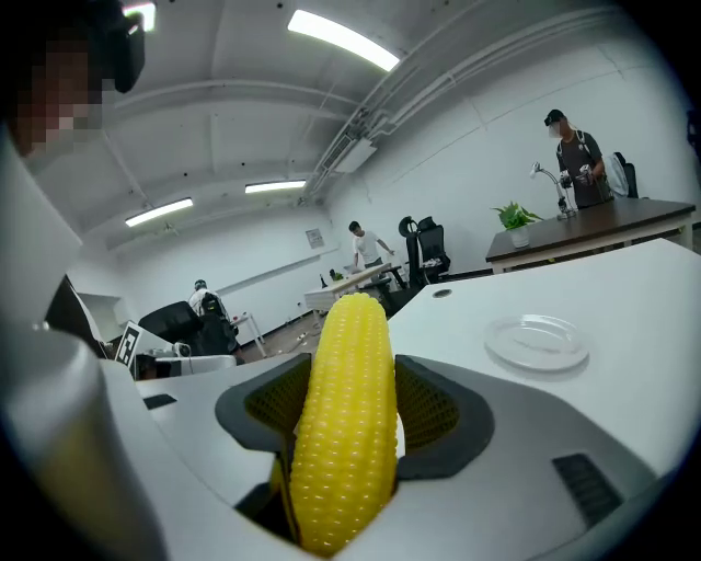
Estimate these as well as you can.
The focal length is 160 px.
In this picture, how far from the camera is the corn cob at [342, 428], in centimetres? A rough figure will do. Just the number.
7
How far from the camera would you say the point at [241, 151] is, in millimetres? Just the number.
2219
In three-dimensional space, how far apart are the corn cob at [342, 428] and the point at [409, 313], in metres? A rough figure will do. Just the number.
0.47
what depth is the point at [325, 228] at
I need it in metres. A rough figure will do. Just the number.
5.01
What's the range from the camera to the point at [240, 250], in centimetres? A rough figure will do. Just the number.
360
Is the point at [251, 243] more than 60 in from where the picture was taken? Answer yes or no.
Yes.
